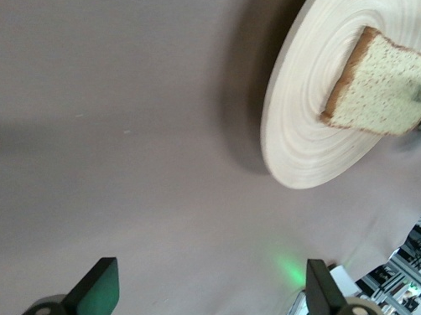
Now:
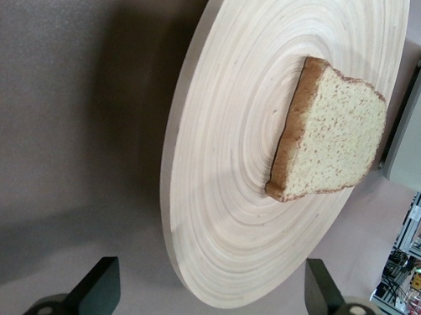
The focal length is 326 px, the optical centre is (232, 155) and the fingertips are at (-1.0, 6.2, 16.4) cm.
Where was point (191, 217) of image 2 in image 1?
[275, 116]
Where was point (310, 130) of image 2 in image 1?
[359, 79]
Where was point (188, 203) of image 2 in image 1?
[276, 107]
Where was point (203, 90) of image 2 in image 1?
[297, 40]
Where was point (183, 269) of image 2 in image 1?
[266, 142]
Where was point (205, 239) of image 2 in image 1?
[278, 134]
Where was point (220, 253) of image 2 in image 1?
[284, 148]
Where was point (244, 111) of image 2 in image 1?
[315, 58]
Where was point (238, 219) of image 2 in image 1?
[298, 131]
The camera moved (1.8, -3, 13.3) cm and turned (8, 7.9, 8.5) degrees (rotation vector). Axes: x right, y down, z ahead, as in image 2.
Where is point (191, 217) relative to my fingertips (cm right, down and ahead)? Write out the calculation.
Same point in image 1: (275, 116)
Lens distortion: small
Without the rotation = (275, 116) rotated by (-8, -7.9, -8.5) degrees = (227, 159)
Parallax in y = 159 − 217 = -58 px
Pixels from centre = 159 − 155 = 4 px
Depth = (focal length × move down − pixels from centre × move ahead) ÷ parallax = (326 × (-3) − 4 × 13.3) ÷ (-58) = (-978 − 53.2) ÷ (-58) = -1031.2 ÷ (-58) = 17.8 cm
Right of the camera = (x − centre x) × depth ÷ focal length = (191 − 232) × 17.8 ÷ 326 = -2.2 cm
Down from the camera = (y − centre y) × depth ÷ focal length = (217 − 155) × 17.8 ÷ 326 = 3.4 cm
Offset = (right, down, depth) − fingertips = (-2.2, 3.4, 17.8) − (-1.0, 6.2, 16.4) = (-1.2, -2.8, 1.4) cm
Would closing now pinch that exact spot? no
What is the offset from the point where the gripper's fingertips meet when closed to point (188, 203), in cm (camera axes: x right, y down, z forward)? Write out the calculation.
Same point in image 1: (276, 107)
Lens distortion: small
Without the rotation = (276, 107) rotated by (-8, -7.9, -8.5) degrees = (227, 150)
Parallax in y = 150 − 203 = -53 px
Pixels from centre = 150 − 155 = -5 px
Depth = (focal length × move down − pixels from centre × move ahead) ÷ parallax = (326 × (-3) − (-5) × 13.3) ÷ (-53) = (-978 − (-66.5)) ÷ (-53) = -911.5 ÷ (-53) = 17.2 cm
Right of the camera = (x − centre x) × depth ÷ focal length = (188 − 232) × 17.2 ÷ 326 = -2.3 cm
Down from the camera = (y − centre y) × depth ÷ focal length = (203 − 155) × 17.2 ÷ 326 = 2.5 cm
Offset = (right, down, depth) − fingertips = (-2.3, 2.5, 17.2) − (-1.0, 6.2, 16.4) = (-1.3, -3.7, 0.8) cm
Would closing now pinch that exact spot? no
